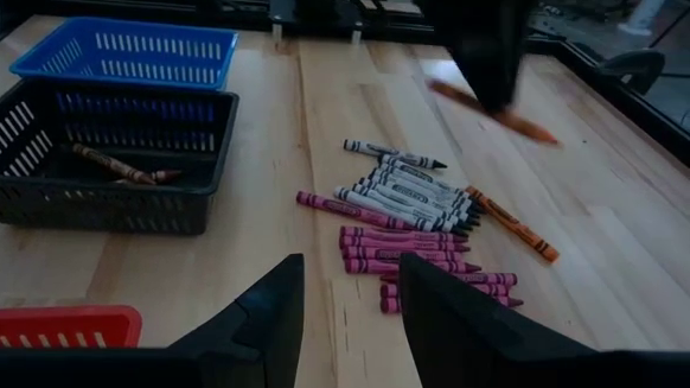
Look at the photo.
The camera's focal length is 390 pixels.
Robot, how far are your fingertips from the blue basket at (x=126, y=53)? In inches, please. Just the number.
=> 14.2
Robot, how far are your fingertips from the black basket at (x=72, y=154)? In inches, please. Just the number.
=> 10.8
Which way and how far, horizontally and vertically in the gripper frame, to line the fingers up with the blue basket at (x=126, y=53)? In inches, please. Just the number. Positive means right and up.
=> -7.6, 2.4
